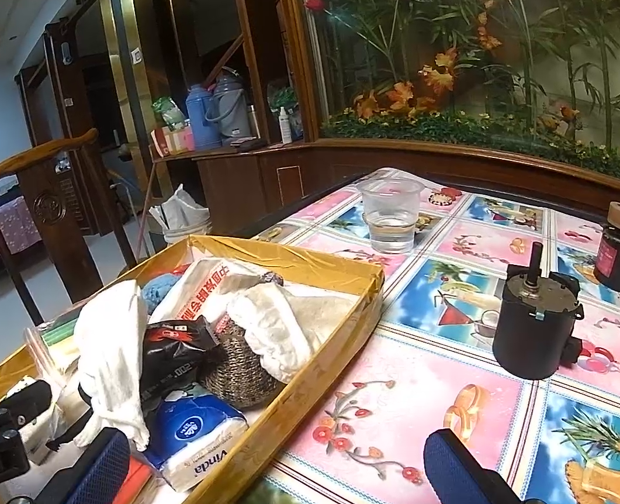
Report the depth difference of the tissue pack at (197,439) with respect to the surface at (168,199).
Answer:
My estimate is -1.79 meters.
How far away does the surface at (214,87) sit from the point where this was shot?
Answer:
1.67 meters.
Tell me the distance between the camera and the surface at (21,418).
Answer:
Close to 0.12 meters.
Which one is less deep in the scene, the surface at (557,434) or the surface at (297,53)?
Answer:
Should be the surface at (557,434).
